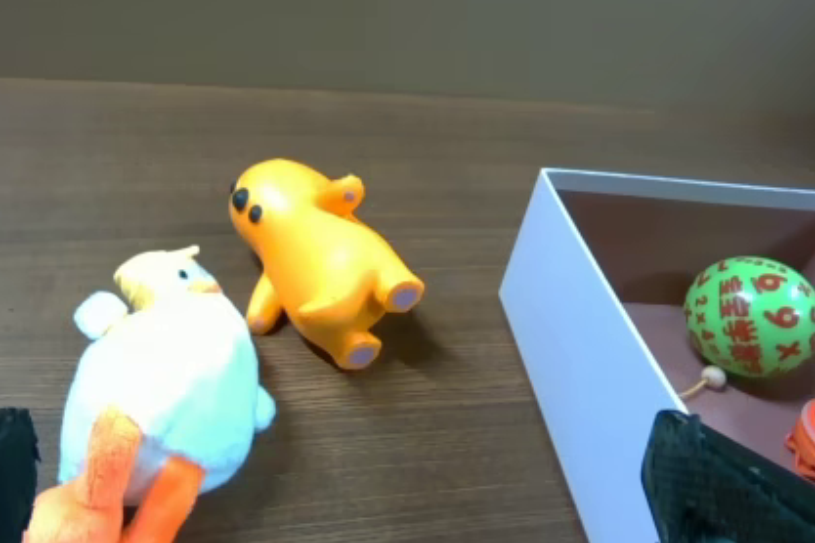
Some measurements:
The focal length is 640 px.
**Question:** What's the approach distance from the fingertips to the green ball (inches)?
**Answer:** 7.9

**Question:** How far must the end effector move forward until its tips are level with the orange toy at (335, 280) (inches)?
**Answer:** 7.5

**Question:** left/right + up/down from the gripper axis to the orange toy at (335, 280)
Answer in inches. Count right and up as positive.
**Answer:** -0.1, -3.5

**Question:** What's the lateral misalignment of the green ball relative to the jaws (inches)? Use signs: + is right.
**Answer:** +8.3

